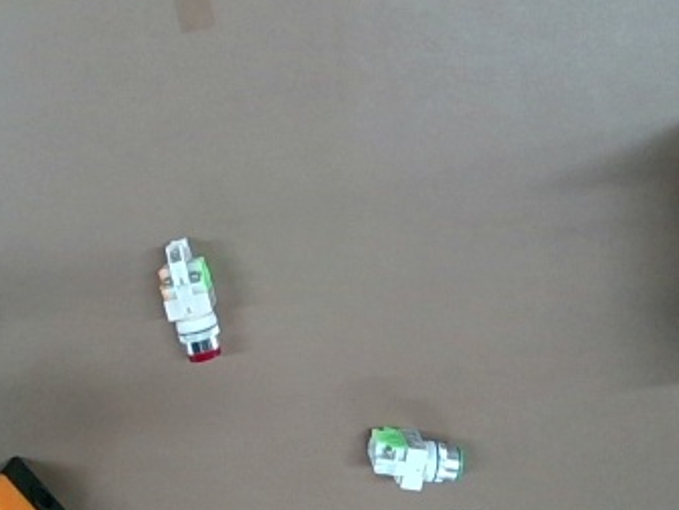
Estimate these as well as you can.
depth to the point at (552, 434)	23.1 inches.
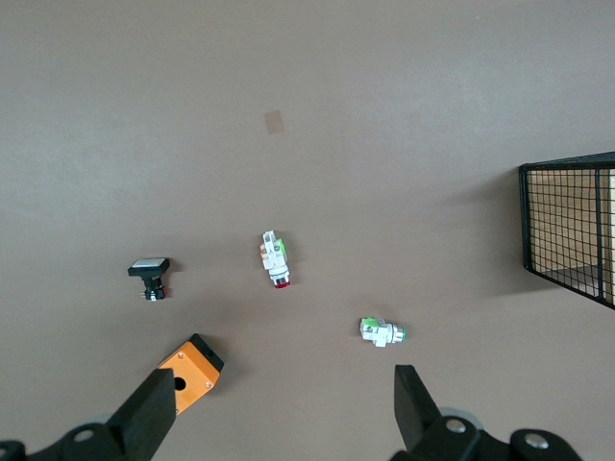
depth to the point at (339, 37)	19.9 inches.
